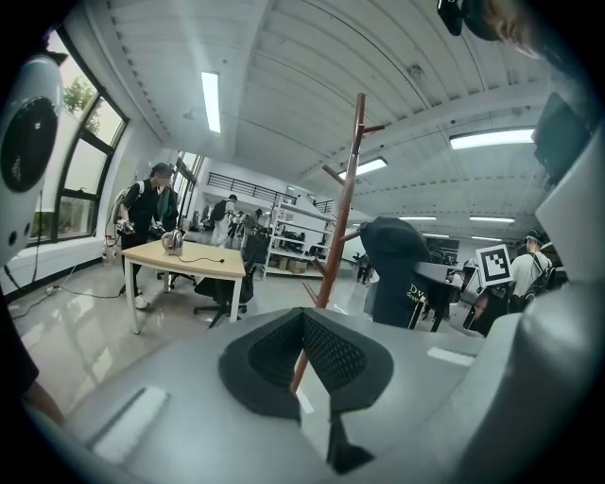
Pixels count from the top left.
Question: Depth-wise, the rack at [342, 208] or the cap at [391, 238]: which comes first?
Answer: The cap

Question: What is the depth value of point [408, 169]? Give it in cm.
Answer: 221.7 centimeters

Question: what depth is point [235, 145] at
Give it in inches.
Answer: 103.3 inches

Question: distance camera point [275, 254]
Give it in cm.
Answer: 381.7 centimeters

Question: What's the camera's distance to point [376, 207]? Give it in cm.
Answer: 484.0 centimeters

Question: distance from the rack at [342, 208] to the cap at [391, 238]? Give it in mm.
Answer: 176 millimeters

